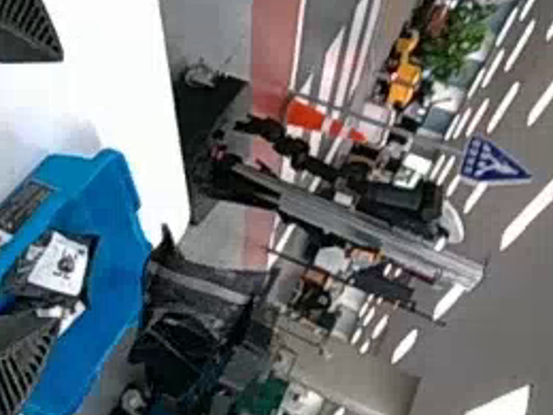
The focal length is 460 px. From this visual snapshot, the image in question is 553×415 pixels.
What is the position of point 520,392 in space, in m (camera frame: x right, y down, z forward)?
(1.984, 1.522, 4.056)

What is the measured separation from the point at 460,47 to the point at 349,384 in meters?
8.06

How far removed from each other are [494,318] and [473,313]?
676mm

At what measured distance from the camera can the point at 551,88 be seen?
6.98 meters

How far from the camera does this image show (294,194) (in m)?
2.07

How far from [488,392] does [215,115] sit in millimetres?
4131

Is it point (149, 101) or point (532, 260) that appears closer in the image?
point (149, 101)

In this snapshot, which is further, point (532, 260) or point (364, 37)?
point (364, 37)

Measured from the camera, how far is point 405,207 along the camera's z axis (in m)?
1.90

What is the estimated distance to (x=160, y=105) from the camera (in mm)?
619

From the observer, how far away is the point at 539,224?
5278mm

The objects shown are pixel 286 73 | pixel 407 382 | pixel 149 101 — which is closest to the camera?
pixel 149 101

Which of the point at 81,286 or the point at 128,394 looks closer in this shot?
the point at 81,286

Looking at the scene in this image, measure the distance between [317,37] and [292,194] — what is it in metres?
2.69

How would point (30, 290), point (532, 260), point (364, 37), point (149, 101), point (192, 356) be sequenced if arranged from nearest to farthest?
1. point (30, 290)
2. point (149, 101)
3. point (192, 356)
4. point (532, 260)
5. point (364, 37)

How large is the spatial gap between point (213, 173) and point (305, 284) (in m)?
7.26

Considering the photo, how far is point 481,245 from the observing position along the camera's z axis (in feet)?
22.21

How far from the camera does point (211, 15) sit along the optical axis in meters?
2.21

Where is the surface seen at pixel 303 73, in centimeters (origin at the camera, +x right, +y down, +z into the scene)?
(23.5, -124.9, 428.2)

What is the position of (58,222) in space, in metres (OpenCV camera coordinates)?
(-0.253, 0.018, 0.511)

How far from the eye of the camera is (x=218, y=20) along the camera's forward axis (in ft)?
7.53

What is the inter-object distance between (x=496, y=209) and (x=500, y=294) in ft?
5.90

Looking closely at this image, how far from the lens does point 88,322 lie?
62.2cm
